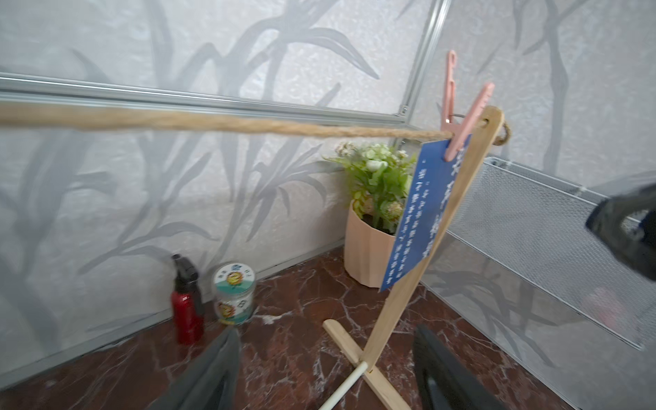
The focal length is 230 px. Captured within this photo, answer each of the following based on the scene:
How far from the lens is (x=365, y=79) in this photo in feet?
1.881

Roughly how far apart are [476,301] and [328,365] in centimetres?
47.9

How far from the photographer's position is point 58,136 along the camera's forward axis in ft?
0.937

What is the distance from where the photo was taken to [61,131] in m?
0.286

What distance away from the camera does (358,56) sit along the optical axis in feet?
1.735

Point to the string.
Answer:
(211, 123)

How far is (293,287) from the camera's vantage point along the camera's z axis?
0.591 m

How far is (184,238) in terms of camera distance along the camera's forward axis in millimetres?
458

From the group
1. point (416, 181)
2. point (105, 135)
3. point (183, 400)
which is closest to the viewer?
point (183, 400)

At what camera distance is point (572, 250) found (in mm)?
495

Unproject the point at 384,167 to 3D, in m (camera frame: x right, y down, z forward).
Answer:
(0.135, -0.084, 0.551)

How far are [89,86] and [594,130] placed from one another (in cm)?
82.1

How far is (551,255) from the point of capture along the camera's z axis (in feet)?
1.718

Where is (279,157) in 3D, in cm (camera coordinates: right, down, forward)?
(-10.7, -10.0, 51.6)

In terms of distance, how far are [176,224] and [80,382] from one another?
252 millimetres

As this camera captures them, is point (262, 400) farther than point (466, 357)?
No

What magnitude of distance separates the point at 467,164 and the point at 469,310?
1.977 feet

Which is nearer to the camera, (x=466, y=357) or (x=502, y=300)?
(x=466, y=357)
